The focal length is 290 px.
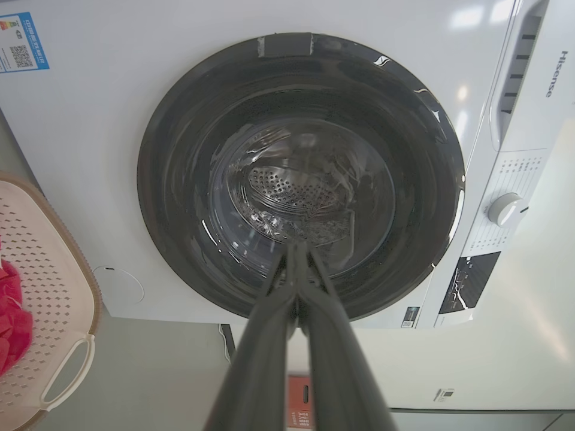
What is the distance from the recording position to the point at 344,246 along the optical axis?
575 mm

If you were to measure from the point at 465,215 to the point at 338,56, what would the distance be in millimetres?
357

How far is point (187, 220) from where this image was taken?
0.529 meters

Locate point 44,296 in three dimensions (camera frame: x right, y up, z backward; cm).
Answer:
(-41.3, -13.8, -49.6)

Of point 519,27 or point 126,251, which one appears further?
point 126,251

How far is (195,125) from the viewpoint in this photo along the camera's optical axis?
446 millimetres

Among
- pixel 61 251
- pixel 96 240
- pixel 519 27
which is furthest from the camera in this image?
pixel 96 240

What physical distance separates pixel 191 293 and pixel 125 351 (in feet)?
1.160

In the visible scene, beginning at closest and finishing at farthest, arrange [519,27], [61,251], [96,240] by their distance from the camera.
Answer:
1. [519,27]
2. [61,251]
3. [96,240]

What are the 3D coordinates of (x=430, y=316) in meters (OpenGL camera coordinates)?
(0.330, -0.231, -0.648)

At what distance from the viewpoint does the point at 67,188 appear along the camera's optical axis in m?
0.535

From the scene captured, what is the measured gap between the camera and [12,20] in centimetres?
41.0

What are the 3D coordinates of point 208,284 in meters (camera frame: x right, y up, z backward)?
(-0.157, -0.136, -0.586)

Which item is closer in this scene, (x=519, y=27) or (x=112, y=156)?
(x=519, y=27)

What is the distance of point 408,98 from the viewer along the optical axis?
40.7 cm

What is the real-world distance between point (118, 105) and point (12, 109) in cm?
18.0

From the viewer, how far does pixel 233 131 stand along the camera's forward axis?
1.522 ft

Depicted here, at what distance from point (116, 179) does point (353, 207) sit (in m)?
0.420

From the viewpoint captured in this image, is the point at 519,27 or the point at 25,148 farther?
the point at 25,148

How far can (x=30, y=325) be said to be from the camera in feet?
1.582

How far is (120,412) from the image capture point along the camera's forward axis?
791 millimetres

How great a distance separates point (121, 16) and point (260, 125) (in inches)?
9.07

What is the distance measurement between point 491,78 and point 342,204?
0.297 metres
